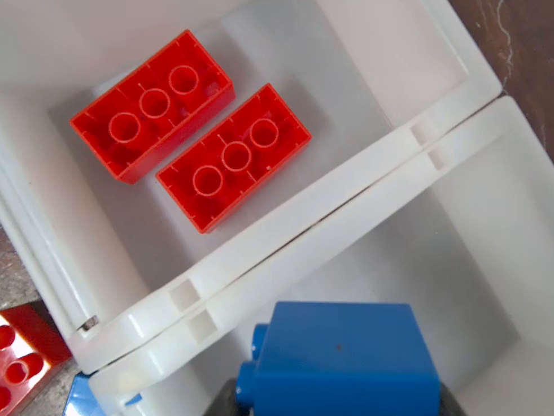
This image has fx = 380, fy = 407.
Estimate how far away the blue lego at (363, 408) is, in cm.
7.7
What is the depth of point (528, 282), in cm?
16.9
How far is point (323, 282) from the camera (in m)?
0.193
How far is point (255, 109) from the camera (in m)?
0.178
